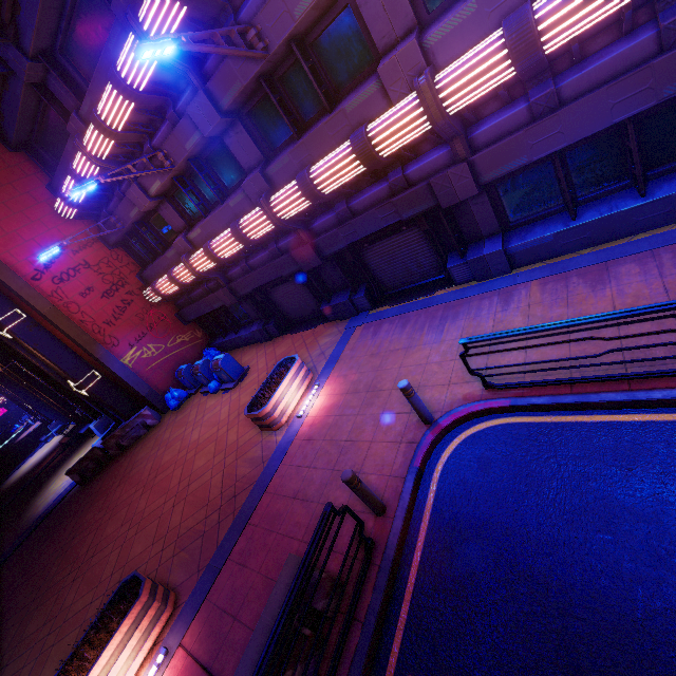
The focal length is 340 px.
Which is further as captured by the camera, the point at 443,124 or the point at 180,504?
the point at 180,504

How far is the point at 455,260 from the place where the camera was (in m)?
9.28

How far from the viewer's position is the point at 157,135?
10609 millimetres

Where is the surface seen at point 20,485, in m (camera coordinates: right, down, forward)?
(-20.42, 9.48, 21.75)

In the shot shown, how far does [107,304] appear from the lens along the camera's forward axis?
15.0 meters

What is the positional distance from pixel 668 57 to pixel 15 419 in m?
70.8

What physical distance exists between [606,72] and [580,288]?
12.4ft

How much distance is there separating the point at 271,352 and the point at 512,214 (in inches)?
383

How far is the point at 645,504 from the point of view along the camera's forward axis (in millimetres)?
3967

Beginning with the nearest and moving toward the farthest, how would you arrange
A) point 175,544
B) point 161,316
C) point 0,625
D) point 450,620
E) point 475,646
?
1. point 475,646
2. point 450,620
3. point 175,544
4. point 0,625
5. point 161,316

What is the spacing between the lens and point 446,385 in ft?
22.9

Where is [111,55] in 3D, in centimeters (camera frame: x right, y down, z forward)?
(-609, -760, 909)

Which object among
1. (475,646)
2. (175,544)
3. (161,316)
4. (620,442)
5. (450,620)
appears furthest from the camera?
(161,316)

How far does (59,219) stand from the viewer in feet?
46.9

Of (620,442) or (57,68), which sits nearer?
(620,442)

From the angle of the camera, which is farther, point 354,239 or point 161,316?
point 161,316

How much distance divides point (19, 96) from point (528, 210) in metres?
16.6

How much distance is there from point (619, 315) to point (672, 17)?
16.2ft

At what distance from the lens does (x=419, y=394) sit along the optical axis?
7.20 meters

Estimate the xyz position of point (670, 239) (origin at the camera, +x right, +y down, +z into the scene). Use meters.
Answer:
(6.34, -1.89, 6.45)

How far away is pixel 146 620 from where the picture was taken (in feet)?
20.2

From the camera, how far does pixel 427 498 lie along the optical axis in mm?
5570

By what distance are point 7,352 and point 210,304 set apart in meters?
15.0
